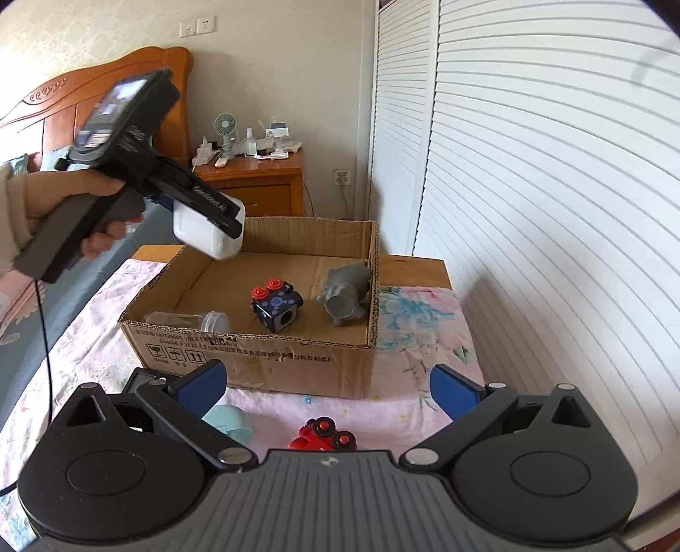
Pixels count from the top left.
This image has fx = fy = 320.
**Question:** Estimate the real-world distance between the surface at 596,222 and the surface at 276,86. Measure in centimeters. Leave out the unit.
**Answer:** 141.6

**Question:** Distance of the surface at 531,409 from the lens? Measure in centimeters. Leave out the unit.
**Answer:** 7.5

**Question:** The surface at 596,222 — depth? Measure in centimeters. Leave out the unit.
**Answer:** 25.1

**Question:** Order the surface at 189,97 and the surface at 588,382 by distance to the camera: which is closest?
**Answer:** surface at 588,382

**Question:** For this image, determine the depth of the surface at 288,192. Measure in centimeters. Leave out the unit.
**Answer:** 116.8

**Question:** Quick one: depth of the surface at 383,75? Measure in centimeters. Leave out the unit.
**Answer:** 107.3

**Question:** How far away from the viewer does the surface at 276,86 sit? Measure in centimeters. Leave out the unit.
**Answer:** 122.7

